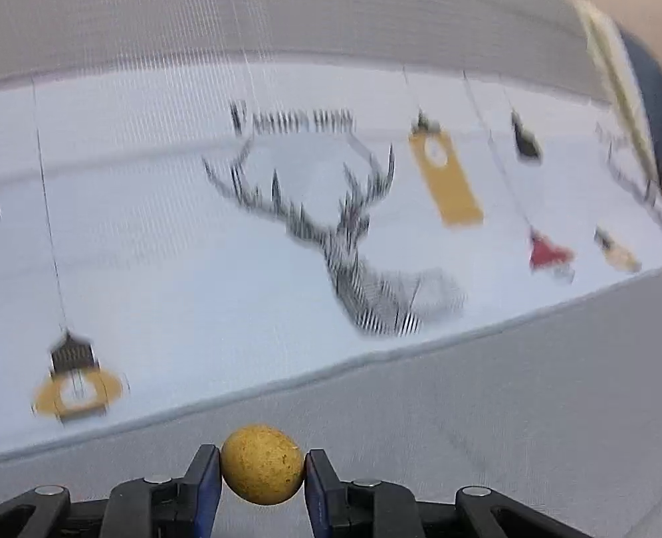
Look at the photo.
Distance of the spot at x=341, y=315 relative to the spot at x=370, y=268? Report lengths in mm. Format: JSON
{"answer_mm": 60}
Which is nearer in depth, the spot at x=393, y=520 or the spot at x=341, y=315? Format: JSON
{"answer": "spot at x=393, y=520"}
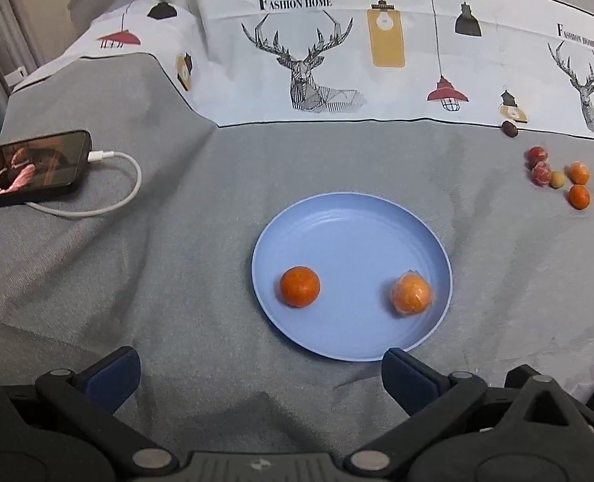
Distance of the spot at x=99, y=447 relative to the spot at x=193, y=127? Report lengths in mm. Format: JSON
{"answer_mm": 485}
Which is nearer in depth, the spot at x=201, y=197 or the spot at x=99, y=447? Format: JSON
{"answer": "spot at x=99, y=447"}
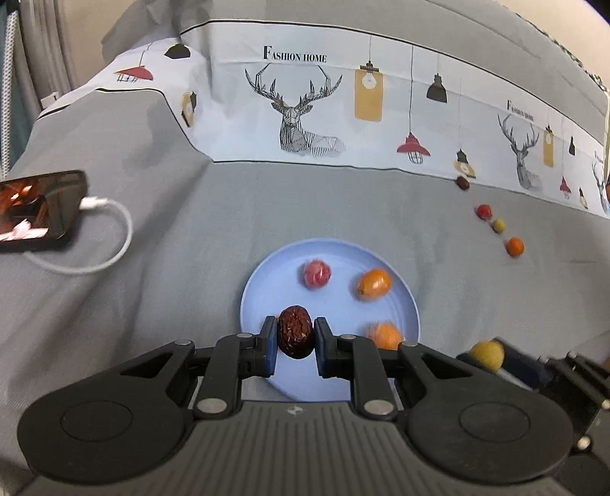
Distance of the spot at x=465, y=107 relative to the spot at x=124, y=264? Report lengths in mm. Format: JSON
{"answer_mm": 736}
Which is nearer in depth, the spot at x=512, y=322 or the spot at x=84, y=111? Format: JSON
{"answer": "spot at x=84, y=111"}
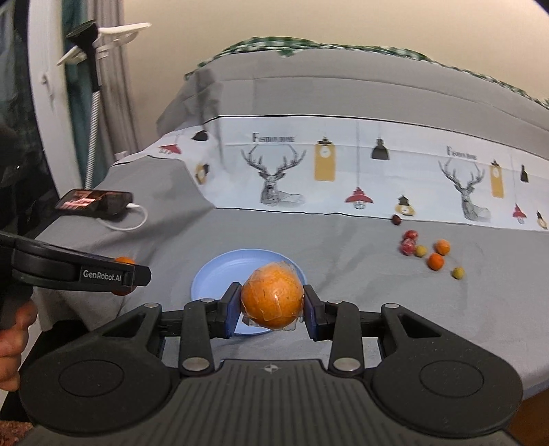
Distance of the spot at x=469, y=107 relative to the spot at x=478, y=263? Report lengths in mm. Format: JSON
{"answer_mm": 549}
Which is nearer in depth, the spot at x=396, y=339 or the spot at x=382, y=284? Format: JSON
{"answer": "spot at x=396, y=339"}
